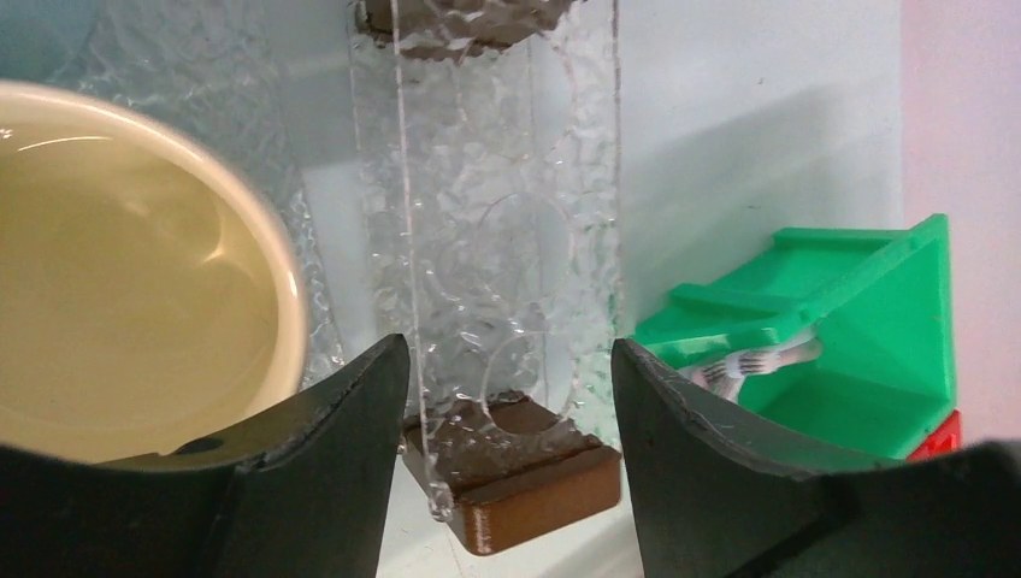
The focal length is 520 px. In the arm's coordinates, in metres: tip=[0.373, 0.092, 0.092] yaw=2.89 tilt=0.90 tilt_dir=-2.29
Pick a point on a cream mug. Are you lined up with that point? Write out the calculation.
Cream mug: at (154, 324)
Spot straight below the gripper: (417, 318)
Gap right in the picture ≈ -0.091 m
Gap up in the picture ≈ 0.006 m
Picture right, in the arm's axes = (cos(yaw), sin(yaw)) = (cos(2.89), sin(2.89)) = (-0.969, 0.249)
Picture up, in the arm's axes = (-sin(yaw), cos(yaw)) = (-0.249, -0.969)
Move = gap right · picture right + gap up · picture up = -0.091 · (-0.969, 0.249) + 0.006 · (-0.249, -0.969) = (0.087, -0.028) m
Target = tip + move = (0.373, 0.092) + (0.087, -0.028) = (0.460, 0.064) m
Distance to move = √(0.087² + (-0.028)²) = 0.091 m
Lined up (within 0.02 m)? 0.091 ≥ 0.02, so no
